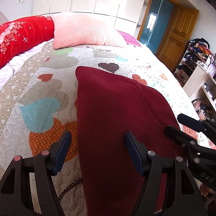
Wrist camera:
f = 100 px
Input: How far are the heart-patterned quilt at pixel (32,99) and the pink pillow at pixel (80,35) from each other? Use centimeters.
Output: Roughly 36.7 cm
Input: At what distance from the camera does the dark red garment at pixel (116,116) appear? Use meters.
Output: Roughly 0.136 m
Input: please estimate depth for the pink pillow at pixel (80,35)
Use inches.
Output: Roughly 14.4 in
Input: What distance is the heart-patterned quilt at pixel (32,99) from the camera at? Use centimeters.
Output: Roughly 18.5 cm
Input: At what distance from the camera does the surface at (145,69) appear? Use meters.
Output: Roughly 0.396 m
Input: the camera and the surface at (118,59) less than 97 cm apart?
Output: Yes
